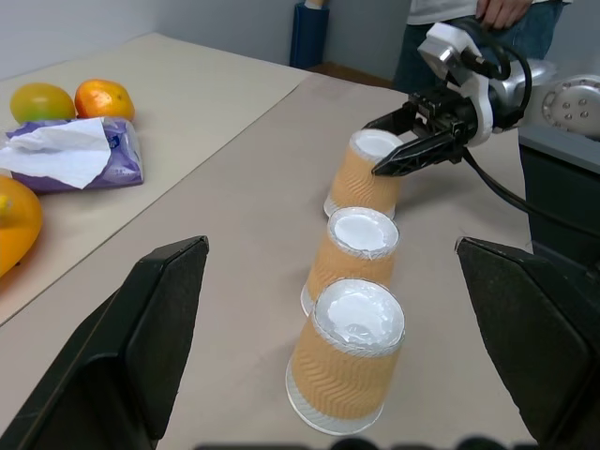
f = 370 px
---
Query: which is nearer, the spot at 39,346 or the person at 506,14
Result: the spot at 39,346
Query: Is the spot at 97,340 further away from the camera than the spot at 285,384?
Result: nope
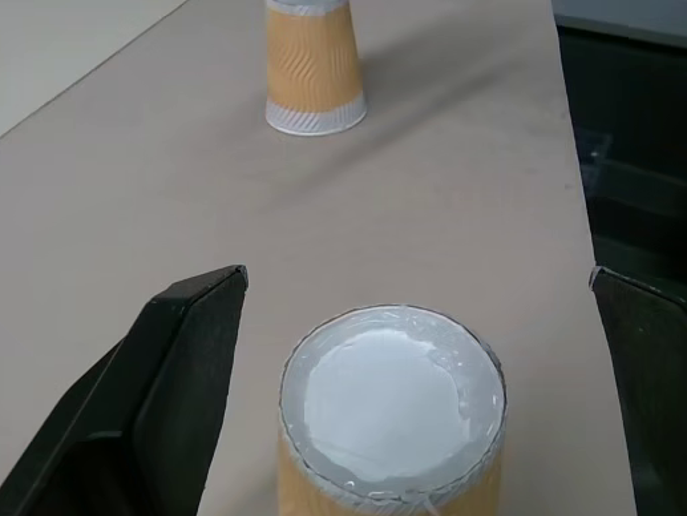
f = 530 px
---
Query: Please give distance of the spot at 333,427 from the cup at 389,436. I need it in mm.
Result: around 12 millimeters
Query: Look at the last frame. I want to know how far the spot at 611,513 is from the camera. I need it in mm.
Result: around 169 millimeters
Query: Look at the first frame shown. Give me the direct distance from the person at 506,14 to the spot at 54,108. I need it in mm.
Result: around 796 millimeters
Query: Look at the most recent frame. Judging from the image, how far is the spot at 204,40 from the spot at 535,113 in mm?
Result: around 309 millimeters
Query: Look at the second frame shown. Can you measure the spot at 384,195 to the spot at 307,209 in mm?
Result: around 46 millimeters
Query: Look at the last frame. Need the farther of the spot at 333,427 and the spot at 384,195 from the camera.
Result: the spot at 384,195
